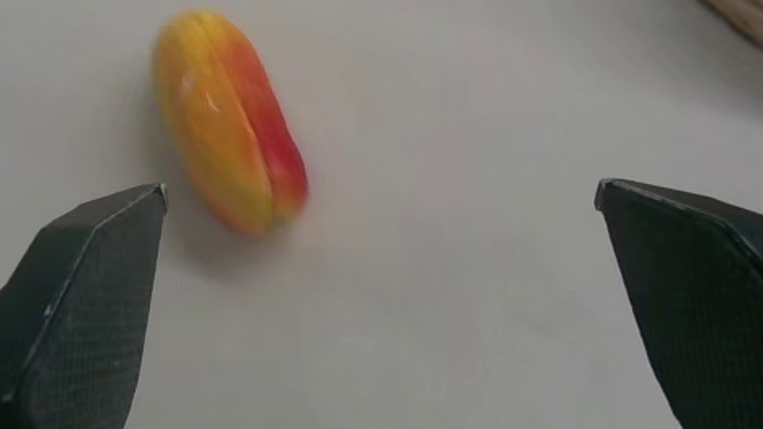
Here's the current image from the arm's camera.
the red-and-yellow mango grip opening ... 4.3 cm
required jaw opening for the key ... no key visible
